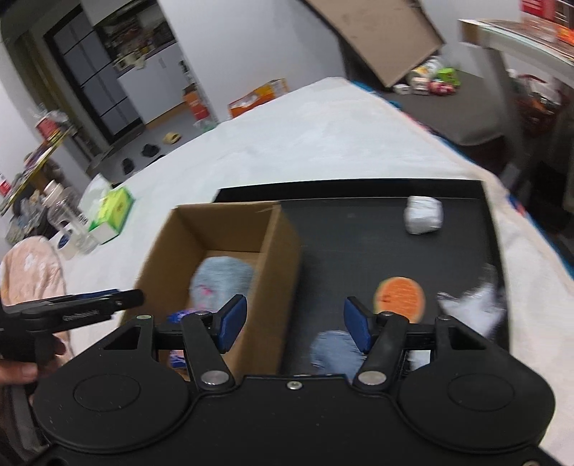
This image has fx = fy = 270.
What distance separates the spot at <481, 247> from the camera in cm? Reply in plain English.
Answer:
The spot at <481, 247> sits about 27.7 cm away.
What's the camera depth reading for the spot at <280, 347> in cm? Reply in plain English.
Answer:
26.3 cm or so.
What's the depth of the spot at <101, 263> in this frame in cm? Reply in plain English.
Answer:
The spot at <101, 263> sits about 51.7 cm away.
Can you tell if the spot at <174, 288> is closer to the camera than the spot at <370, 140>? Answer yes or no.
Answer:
yes
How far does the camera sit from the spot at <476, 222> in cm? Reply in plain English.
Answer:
The camera is 29.7 cm from the spot at <476, 222>.
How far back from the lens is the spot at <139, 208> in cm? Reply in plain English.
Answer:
Approximately 59.7 cm.
